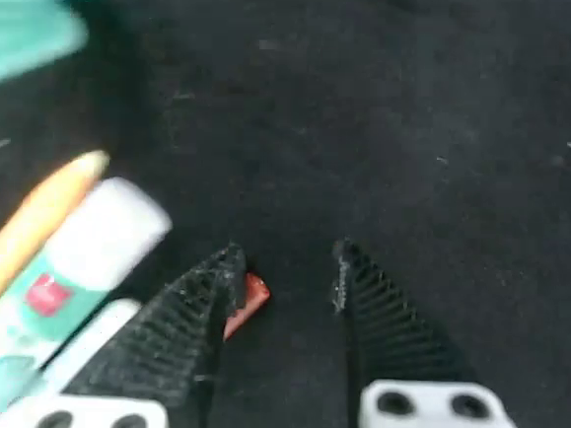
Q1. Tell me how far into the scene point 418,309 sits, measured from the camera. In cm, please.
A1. 10.5 cm.

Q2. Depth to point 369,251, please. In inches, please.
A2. Roughly 5.2 in from the viewpoint.

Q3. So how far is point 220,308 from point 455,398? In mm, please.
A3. They're about 59 mm apart.

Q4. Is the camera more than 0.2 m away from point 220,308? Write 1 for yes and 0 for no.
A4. 0

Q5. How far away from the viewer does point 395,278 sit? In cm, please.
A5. It's 13.3 cm away.

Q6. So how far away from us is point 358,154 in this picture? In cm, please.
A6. It's roughly 12.7 cm from the lens.

